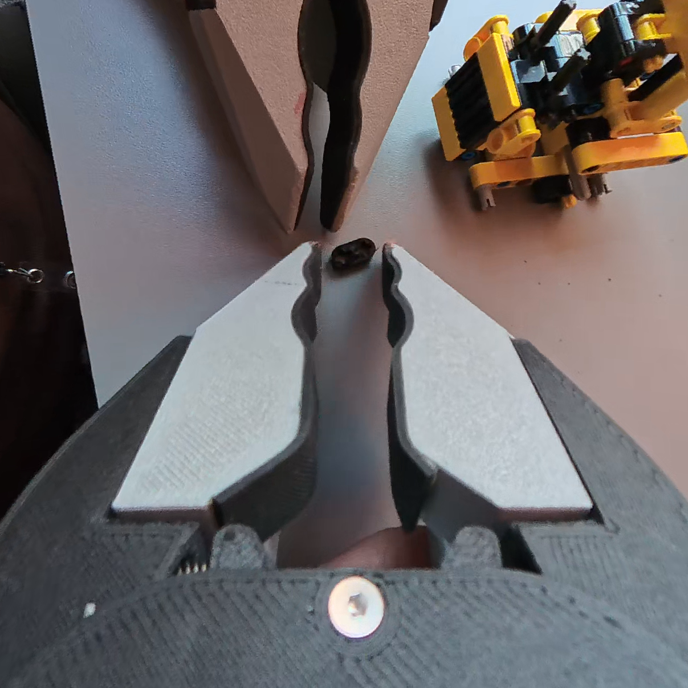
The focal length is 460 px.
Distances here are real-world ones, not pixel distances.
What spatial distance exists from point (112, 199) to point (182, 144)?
0.029m

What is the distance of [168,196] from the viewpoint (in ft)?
0.486

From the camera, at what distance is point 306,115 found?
118 mm

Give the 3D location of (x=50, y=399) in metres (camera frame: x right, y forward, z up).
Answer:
(-0.145, 0.234, -0.025)

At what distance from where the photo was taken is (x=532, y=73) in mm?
127

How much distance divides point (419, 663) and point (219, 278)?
12.2 cm

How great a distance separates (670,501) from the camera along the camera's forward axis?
6.7cm

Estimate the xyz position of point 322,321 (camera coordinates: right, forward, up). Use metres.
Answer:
(-0.007, 0.151, 0.009)

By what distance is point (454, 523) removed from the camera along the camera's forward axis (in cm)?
7.2

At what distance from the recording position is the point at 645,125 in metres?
0.132

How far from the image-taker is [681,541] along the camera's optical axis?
0.206 feet

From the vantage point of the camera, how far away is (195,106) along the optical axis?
152 mm

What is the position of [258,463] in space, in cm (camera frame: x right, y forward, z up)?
(-1.3, 7.2, -1.7)

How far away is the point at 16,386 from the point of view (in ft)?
0.697
